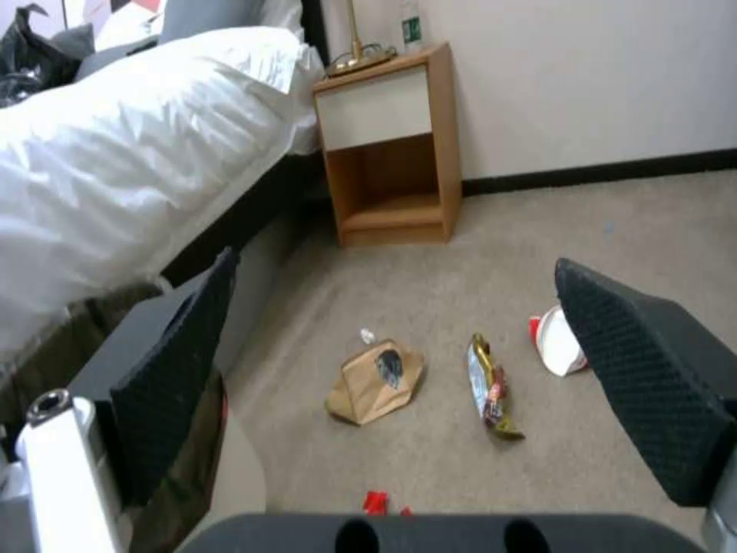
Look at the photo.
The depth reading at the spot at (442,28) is forty-nine inches.
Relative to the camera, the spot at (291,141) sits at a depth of forty-two inches.
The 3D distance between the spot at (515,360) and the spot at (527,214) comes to twenty-three inches.
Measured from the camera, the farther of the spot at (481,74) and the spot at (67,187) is the spot at (481,74).
